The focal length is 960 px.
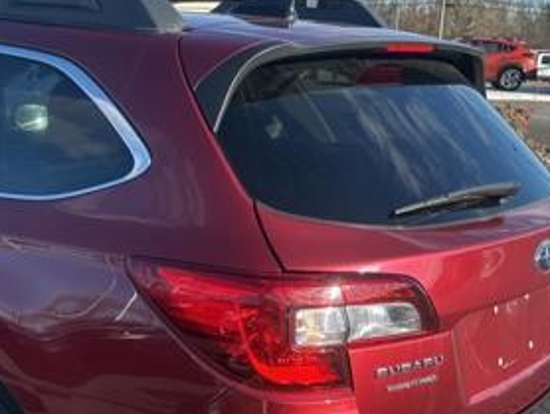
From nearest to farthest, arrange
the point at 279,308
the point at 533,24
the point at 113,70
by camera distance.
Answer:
the point at 279,308 < the point at 113,70 < the point at 533,24

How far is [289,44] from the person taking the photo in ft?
8.40

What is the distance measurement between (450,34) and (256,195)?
61.8 m

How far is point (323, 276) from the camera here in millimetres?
2148

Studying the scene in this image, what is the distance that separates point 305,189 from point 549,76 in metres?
44.9

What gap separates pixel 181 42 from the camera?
8.25 feet

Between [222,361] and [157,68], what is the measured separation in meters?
0.80

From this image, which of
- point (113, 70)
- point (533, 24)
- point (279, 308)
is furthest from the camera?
point (533, 24)

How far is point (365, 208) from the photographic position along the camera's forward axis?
2366 mm

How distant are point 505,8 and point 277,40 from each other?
74154 millimetres

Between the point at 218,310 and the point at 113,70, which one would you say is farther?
the point at 113,70

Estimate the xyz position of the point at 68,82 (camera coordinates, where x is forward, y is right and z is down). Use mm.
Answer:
(2606, -565, -343)

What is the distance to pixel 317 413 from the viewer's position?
2122 mm

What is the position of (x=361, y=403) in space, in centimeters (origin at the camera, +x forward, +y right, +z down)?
(219, 19, 44)

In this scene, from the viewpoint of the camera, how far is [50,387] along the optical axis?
2.34 m

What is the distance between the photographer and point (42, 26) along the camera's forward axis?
2766 millimetres

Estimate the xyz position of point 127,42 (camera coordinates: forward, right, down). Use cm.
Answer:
(256, -39, -44)

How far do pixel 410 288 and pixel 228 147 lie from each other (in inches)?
21.1

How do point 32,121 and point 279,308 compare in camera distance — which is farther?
point 32,121

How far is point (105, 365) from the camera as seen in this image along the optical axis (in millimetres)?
2233

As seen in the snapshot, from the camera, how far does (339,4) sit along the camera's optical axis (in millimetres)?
3993

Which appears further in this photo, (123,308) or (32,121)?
(32,121)

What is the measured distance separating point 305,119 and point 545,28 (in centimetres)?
7660
